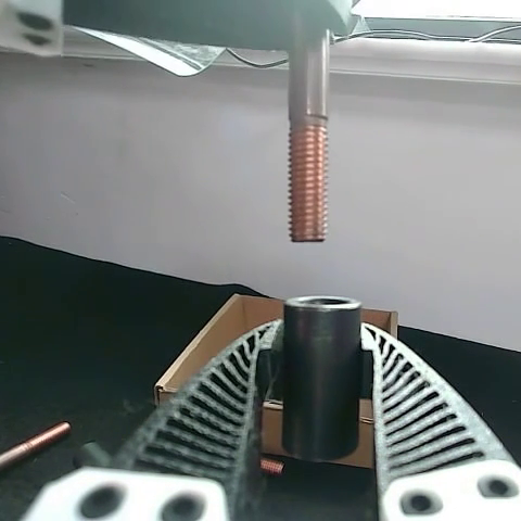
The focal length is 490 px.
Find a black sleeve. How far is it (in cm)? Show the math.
Pixel: (320, 373)
Endpoints: (280, 378), (361, 378)
Apparent span = 361 - 280 = 81 px
Real span ≈ 2.1 cm
Distance from the camera = focal length * real span / apparent span = 490 * 2.1 / 81 = 12.7 cm
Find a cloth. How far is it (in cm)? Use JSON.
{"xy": [89, 347], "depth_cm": 47.7}
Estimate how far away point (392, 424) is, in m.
0.10
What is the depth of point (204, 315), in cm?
54.7
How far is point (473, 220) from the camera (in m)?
0.47
